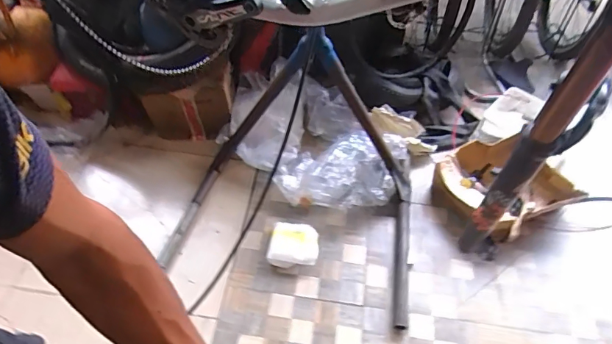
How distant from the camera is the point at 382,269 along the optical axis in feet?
4.629

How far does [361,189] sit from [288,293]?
402mm

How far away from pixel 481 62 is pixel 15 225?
203.1 cm

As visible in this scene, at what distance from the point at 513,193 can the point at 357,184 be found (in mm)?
736

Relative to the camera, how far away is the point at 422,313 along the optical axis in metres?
1.314

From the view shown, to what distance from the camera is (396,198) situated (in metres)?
1.576

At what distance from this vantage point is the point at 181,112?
1.618 meters

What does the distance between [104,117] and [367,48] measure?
3.305 feet

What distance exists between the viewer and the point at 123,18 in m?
1.616

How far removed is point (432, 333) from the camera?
4.180 feet

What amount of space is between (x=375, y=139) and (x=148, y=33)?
87.3cm

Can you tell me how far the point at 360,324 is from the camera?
129.5cm

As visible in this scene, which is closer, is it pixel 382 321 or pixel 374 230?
pixel 382 321

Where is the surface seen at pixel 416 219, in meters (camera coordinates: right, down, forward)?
(0.367, 0.157, 1.529)

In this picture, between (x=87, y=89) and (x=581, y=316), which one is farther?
(x=87, y=89)

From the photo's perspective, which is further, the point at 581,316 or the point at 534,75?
the point at 534,75

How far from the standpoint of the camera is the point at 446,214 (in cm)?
151.6

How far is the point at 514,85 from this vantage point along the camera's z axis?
1899 millimetres

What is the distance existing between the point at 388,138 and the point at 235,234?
578 millimetres

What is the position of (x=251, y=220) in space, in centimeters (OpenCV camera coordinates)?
(-17.8, 15.9, 149.9)

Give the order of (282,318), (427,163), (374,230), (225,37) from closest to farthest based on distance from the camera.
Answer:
(225,37) → (282,318) → (374,230) → (427,163)

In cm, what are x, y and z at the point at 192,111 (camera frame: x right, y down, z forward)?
(-40.0, -21.4, 162.2)

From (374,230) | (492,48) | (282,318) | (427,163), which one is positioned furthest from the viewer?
(492,48)
